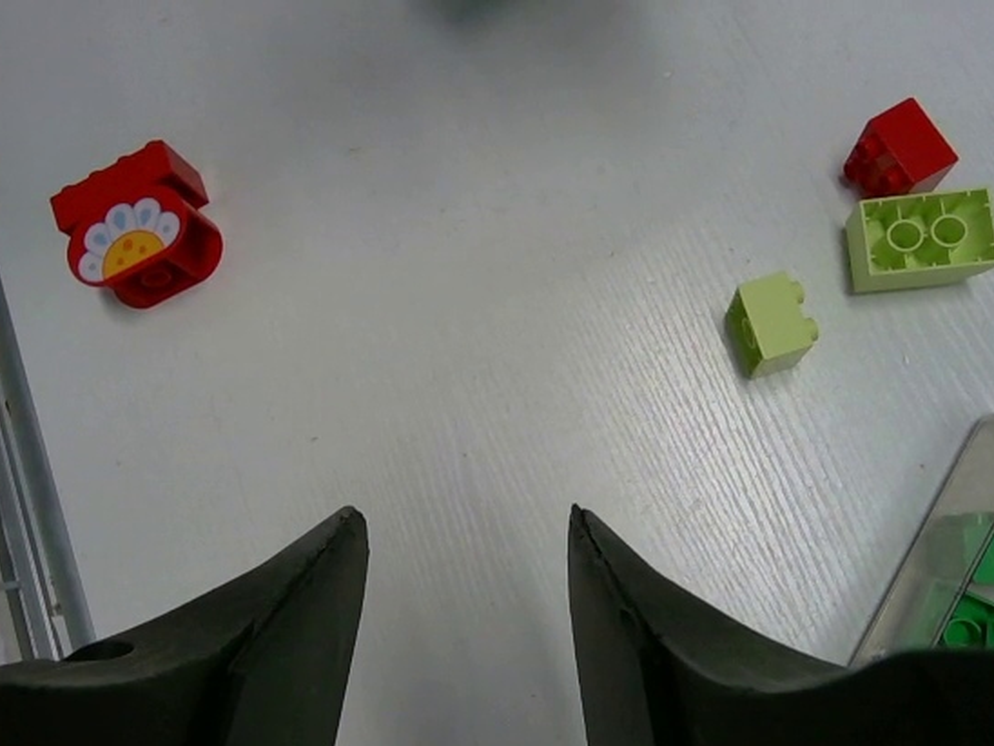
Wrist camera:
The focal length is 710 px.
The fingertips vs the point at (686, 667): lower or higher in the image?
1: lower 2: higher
2: higher
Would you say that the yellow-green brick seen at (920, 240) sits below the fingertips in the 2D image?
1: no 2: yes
1: no
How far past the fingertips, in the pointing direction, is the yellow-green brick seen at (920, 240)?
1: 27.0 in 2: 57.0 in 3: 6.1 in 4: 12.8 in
3: 6.1 in
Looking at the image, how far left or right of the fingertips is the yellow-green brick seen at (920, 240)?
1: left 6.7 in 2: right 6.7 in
2: right 6.7 in
